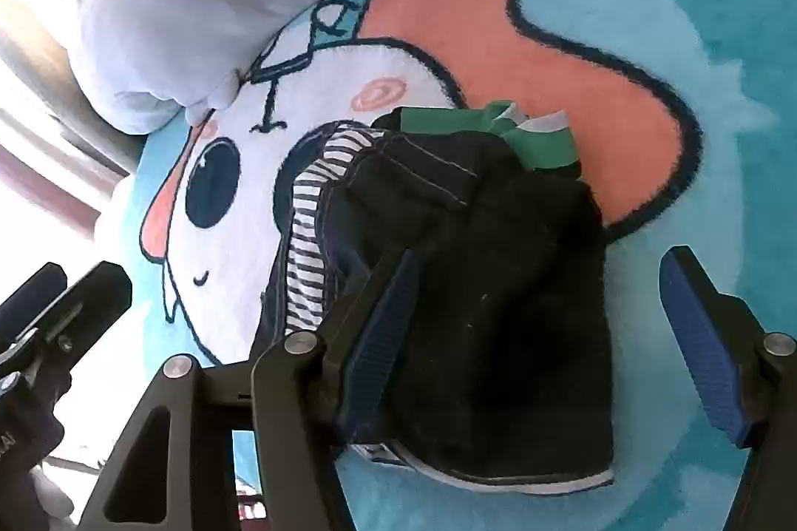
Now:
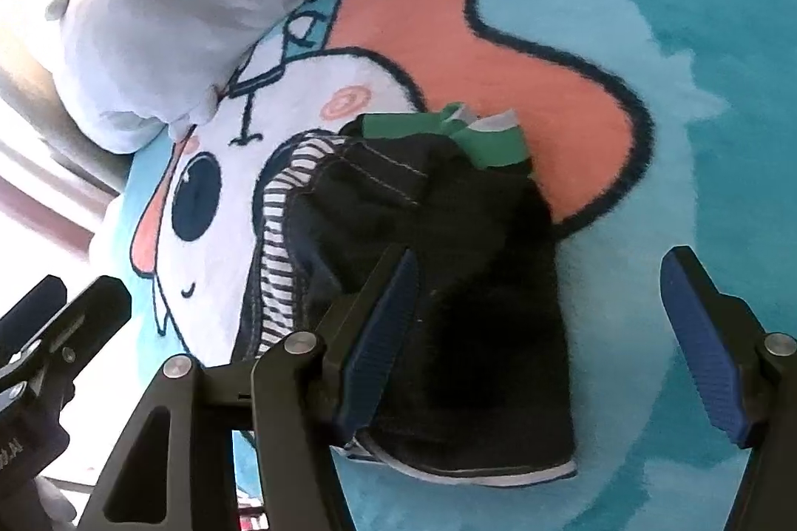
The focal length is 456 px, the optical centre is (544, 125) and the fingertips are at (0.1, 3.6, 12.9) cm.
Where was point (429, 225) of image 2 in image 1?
[476, 226]
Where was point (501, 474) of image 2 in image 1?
[539, 482]
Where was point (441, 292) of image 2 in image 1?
[491, 296]
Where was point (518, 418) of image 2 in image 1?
[562, 426]
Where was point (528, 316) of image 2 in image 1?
[573, 322]
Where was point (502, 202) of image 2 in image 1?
[554, 205]
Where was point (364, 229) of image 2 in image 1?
[408, 228]
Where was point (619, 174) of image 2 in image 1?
[668, 182]
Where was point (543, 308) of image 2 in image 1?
[588, 315]
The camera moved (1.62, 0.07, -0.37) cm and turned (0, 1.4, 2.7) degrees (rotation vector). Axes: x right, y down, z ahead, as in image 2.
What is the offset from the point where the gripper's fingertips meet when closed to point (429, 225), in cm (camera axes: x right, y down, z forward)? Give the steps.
Same point in image 1: (476, 226)
Lens distortion: too large to triangulate
Depth by eye: about 16.6 cm
Right of the camera: about -4.4 cm
Down from the camera: about 3.8 cm
From the fingertips = (right, down, depth) - fingertips = (-4.4, 3.8, 16.6) - (0.1, 3.6, 12.9) = (-4.5, 0.2, 3.7) cm
If I closed now, would that point be between the fingertips? no
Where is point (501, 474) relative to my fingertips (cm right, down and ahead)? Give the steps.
Same point in image 1: (539, 482)
Lens distortion: too large to triangulate
Depth by eye: about 11.7 cm
Right of the camera: about -1.4 cm
Down from the camera: about 11.4 cm
From the fingertips = (right, down, depth) - fingertips = (-1.4, 11.4, 11.7) - (0.1, 3.6, 12.9) = (-1.5, 7.8, -1.2) cm
If I closed now, would that point be between the fingertips? no
